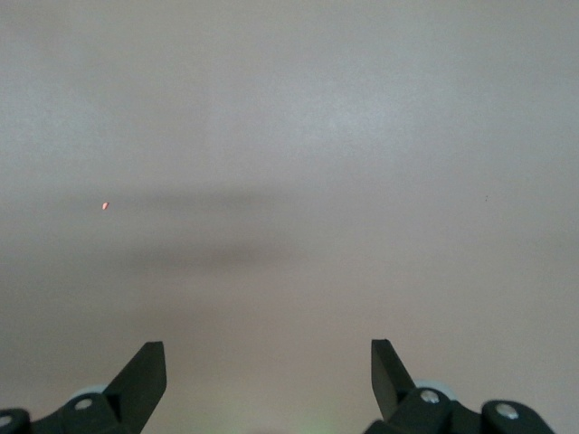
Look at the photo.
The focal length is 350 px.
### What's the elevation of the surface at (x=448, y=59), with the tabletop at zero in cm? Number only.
0.0

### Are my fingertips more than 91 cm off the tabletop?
nope

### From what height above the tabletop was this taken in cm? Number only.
59.0

